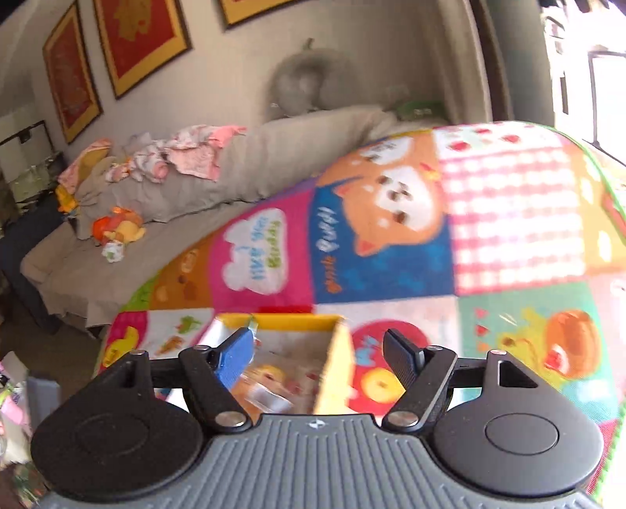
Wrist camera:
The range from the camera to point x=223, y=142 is forty-two inches.
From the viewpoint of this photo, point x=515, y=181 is twelve inches away.
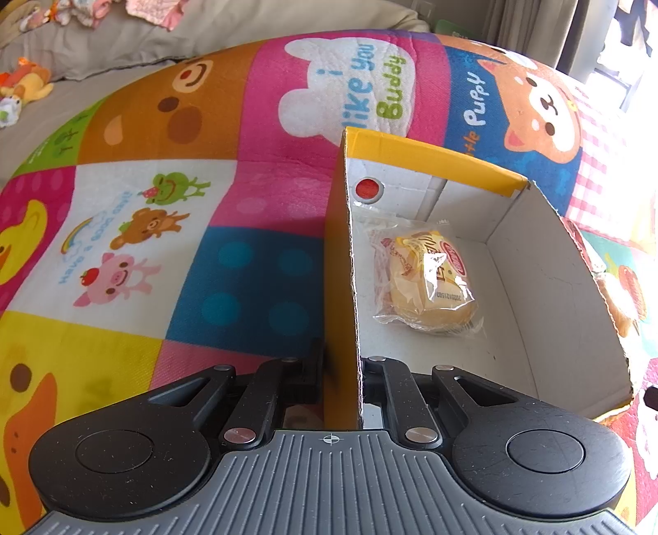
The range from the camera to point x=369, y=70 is ten inches.
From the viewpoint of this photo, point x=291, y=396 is four inches away.
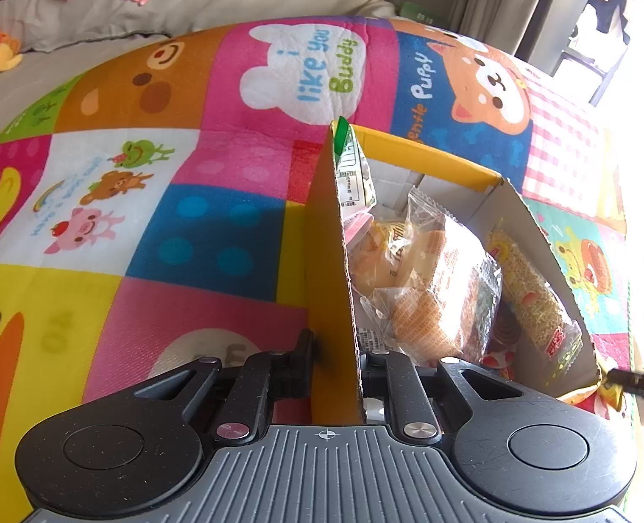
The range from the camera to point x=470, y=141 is thirteen inches.
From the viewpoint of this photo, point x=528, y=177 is fourteen inches away.
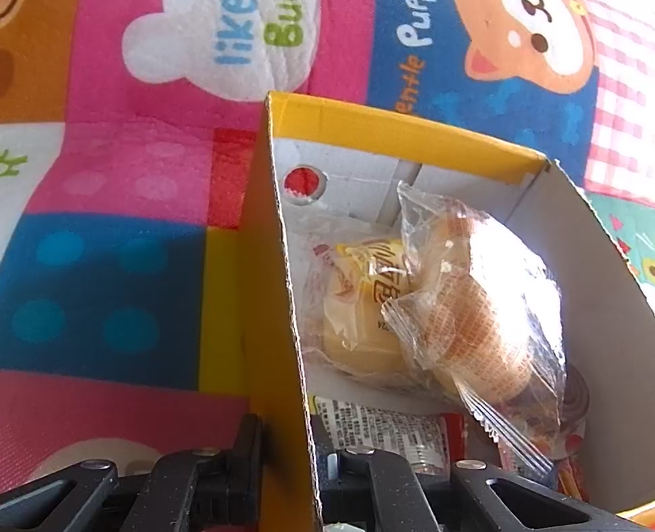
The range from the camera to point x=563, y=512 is three inches.
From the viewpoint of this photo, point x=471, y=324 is seven inches away.
